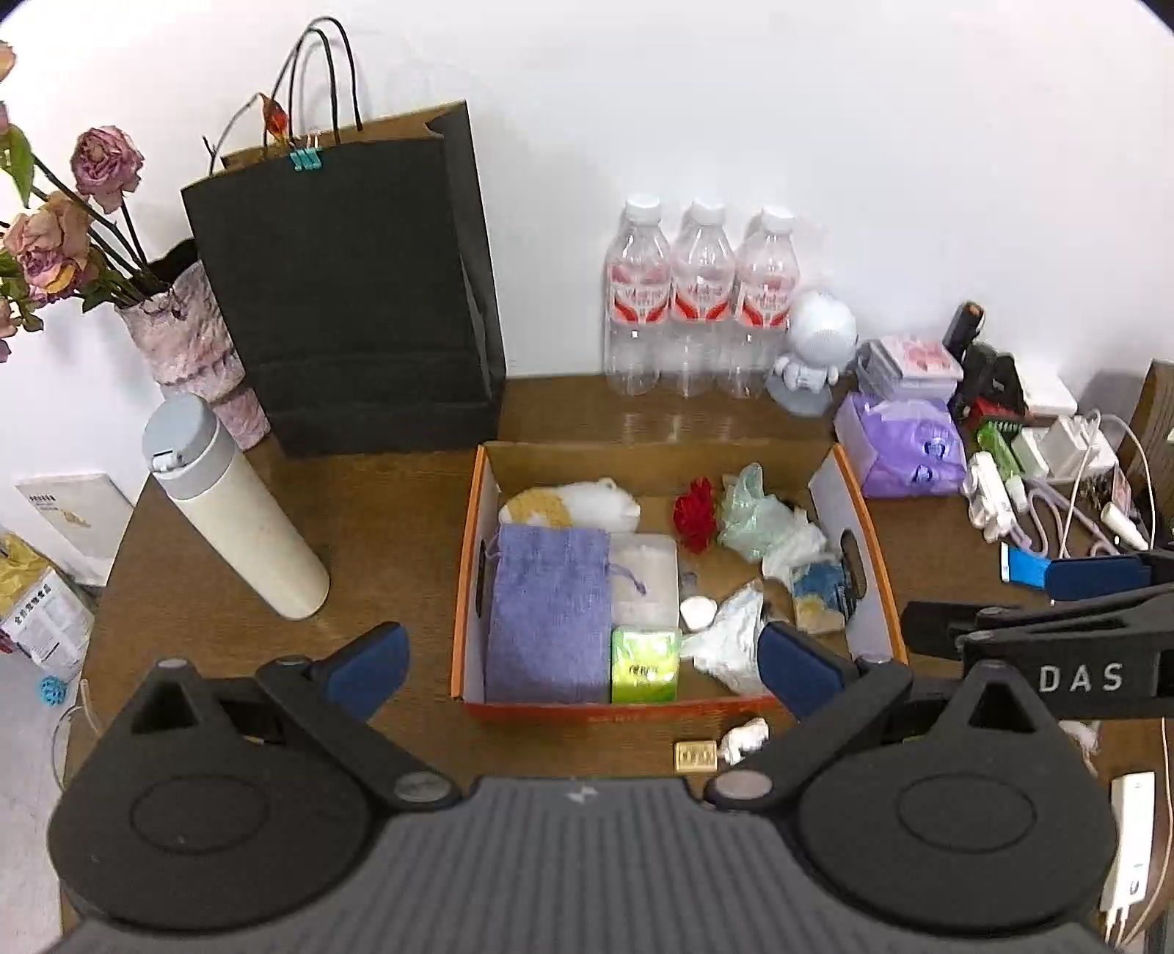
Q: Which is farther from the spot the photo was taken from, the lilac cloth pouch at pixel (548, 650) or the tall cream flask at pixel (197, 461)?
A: The lilac cloth pouch is more distant.
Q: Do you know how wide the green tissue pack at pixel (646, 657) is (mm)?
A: Somewhere near 50 millimeters.
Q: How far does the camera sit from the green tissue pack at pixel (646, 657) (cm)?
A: It's about 38.3 centimeters away.
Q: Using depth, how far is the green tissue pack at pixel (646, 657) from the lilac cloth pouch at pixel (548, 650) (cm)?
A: I'd say 7.1 centimeters.
